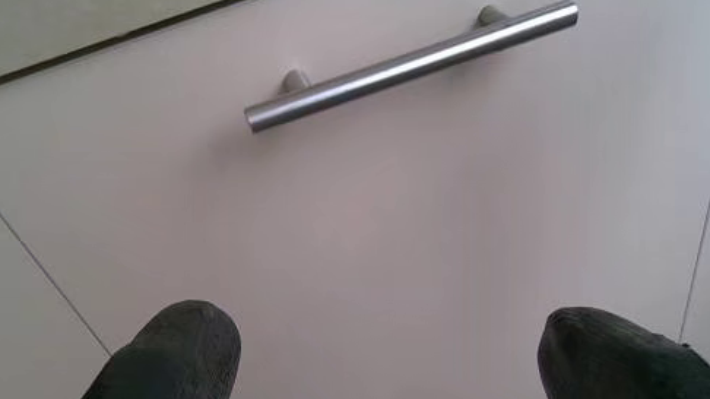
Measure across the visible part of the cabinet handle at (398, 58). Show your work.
Real span ≈ 13.5 cm
Endpoints: (244, 111), (570, 1)
Span in pixels = √((570 − 244)² + (111 − 1)²) = 344 px
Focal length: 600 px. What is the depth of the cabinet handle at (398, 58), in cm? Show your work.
Distance from the camera = focal length × real span ÷ span in pixels = 600 × 13.5 ÷ 344 = 23.5 cm
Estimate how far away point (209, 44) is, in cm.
23.3
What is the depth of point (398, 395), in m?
0.41
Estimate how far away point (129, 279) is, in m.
0.29
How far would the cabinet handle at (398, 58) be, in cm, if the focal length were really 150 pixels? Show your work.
Distance from the camera = focal length × real span ÷ span in pixels = 150 × 13.5 ÷ 344 = 5.9 cm
